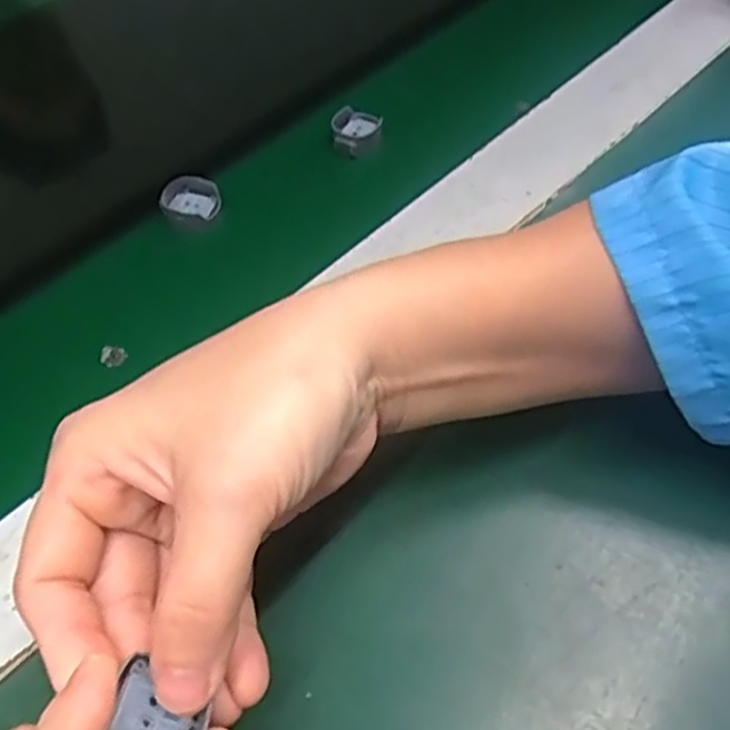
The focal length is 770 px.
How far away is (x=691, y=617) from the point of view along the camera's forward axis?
25.0 centimetres

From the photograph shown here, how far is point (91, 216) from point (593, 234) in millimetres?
1130

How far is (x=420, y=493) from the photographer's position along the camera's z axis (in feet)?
0.913

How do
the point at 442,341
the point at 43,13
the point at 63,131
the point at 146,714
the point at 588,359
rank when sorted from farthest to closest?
the point at 63,131
the point at 43,13
the point at 588,359
the point at 442,341
the point at 146,714

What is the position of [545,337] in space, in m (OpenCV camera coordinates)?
(0.056, -0.008, 0.236)

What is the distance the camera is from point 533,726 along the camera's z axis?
0.234 meters

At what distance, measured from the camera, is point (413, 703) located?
238 millimetres

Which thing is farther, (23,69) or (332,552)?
(23,69)

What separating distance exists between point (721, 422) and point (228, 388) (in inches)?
6.44

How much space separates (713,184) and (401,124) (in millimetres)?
513

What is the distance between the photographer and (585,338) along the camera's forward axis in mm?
241

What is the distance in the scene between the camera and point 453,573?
10.27 inches

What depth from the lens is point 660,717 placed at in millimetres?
233

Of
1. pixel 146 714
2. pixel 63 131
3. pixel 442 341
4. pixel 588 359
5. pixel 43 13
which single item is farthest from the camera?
pixel 63 131

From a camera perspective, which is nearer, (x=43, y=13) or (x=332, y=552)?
(x=332, y=552)

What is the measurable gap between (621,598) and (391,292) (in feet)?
0.431

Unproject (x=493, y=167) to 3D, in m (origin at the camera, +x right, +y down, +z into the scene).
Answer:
(0.065, -0.100, 0.386)

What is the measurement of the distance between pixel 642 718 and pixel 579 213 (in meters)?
0.161

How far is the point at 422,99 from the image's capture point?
69.6cm

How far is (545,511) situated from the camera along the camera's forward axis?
27.5cm

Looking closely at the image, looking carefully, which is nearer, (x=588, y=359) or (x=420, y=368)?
(x=420, y=368)

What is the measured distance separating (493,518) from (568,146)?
224 mm

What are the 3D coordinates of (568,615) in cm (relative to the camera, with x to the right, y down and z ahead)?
(6.7, 8.3, 25.3)
